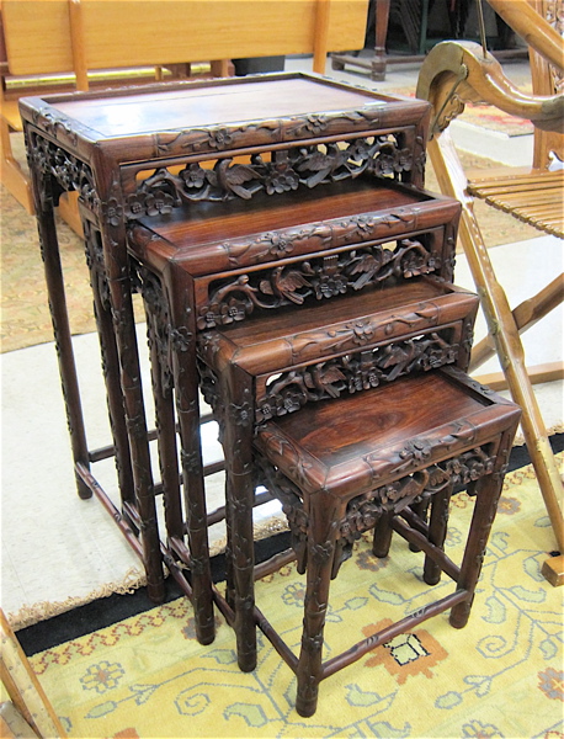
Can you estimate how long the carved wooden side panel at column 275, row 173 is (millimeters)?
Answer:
427 mm
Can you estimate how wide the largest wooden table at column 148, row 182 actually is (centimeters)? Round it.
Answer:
55 cm
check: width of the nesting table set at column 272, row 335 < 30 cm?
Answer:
no
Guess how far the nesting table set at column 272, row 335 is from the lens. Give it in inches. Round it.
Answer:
59 in
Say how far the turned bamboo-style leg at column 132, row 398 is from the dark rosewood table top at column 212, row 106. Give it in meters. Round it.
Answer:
0.45 m
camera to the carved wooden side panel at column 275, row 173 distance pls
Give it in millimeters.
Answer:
1582 mm
